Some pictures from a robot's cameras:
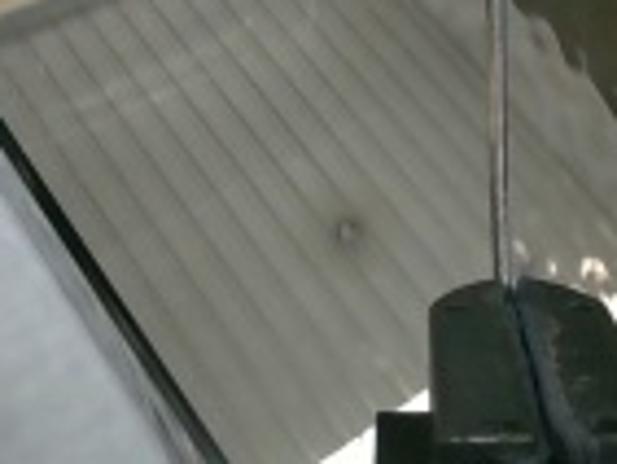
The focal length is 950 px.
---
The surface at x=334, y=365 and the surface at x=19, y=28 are 5.9 in apart.
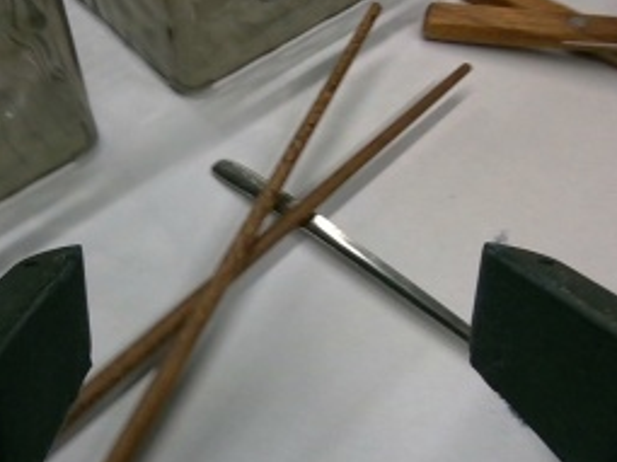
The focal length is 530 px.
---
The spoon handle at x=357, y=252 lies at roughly 7.3 in from the camera.
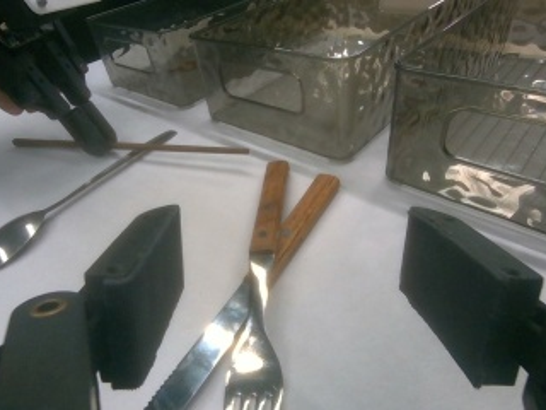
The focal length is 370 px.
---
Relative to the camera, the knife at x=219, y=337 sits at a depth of 6.7 in.
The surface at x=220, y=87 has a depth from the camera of 12.3 in.
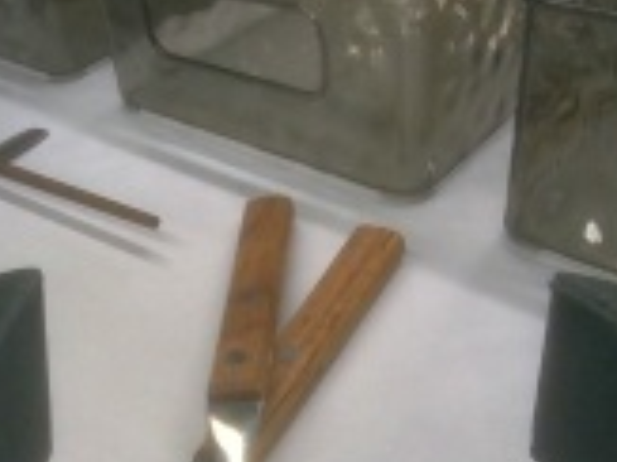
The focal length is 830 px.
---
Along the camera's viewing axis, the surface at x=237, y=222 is 11.0 in out.
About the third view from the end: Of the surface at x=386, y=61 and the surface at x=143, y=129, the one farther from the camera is the surface at x=386, y=61.
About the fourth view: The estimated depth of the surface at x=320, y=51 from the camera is 10.5 in.
